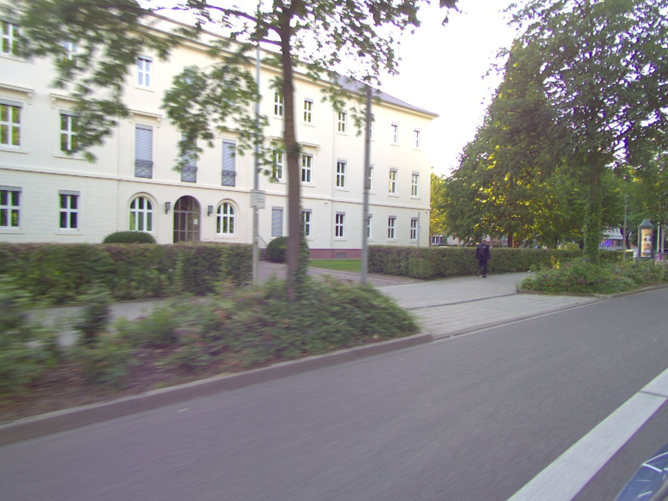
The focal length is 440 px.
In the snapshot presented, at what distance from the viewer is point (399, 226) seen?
40.1 meters

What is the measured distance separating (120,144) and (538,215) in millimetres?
25541

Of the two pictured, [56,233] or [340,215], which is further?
[340,215]

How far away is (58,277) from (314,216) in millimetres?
25100

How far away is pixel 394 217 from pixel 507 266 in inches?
695

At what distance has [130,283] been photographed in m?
10.1

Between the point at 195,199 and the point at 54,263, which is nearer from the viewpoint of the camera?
the point at 54,263

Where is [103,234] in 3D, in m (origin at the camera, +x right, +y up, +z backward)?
(-12.76, 0.87, -23.54)

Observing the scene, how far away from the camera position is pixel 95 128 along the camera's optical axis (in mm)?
6175

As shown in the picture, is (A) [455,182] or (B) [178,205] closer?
(B) [178,205]

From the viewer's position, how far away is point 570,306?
11.8 m

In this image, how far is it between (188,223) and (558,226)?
2427 centimetres

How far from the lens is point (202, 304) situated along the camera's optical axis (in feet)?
21.4

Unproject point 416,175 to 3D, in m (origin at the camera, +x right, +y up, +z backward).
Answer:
(7.64, 6.78, -41.84)

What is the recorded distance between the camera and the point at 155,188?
25.5m

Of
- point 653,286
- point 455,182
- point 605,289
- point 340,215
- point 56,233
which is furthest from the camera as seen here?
point 340,215

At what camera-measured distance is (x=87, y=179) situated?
75.3 feet

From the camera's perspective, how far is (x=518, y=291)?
608 inches

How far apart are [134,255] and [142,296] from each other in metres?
0.97

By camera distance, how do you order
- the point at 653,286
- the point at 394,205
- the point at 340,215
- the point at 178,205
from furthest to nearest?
1. the point at 394,205
2. the point at 340,215
3. the point at 178,205
4. the point at 653,286

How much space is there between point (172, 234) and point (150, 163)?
7619 millimetres

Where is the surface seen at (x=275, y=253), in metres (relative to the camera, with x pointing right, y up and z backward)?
(-3.42, -0.17, -25.53)

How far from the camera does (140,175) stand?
25080 millimetres
